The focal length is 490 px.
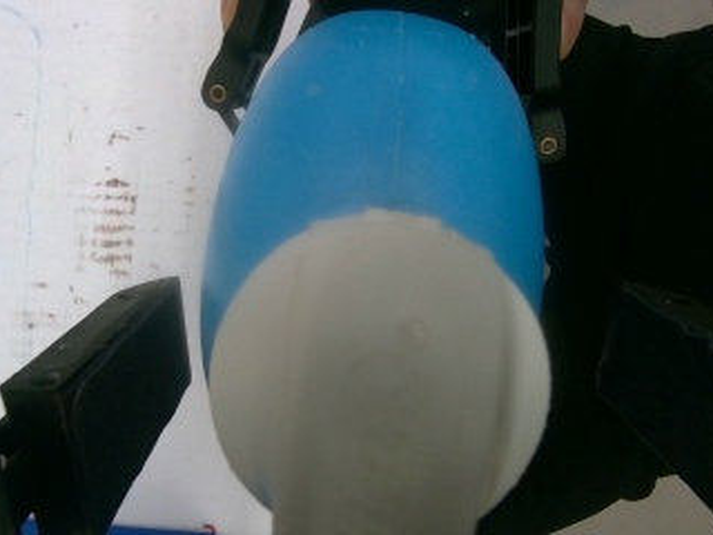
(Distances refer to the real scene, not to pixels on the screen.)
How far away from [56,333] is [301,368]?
1.237 feet

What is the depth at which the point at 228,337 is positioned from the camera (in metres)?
0.06

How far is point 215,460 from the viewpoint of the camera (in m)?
0.37

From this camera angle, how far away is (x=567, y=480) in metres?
0.50

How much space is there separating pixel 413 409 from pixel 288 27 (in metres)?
0.36

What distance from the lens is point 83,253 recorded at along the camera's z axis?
1.167 feet

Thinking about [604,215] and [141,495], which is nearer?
[141,495]

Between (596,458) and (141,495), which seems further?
(596,458)

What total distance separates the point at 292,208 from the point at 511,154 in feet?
0.14

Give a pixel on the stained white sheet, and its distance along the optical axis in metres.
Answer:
[14, 168], 0.349 metres

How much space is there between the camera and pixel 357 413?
0.05m

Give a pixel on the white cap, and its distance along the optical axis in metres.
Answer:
(377, 368), 0.054 metres

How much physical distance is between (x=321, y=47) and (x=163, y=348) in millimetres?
69

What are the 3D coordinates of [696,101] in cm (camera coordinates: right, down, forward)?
(26.8, -13.1, 38.6)

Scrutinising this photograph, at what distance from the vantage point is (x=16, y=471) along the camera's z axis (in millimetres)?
72

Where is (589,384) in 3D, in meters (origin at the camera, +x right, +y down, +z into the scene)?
(0.219, 0.110, 0.459)

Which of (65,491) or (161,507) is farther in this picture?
(161,507)

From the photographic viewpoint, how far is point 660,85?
0.42 m

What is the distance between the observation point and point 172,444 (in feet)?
1.21
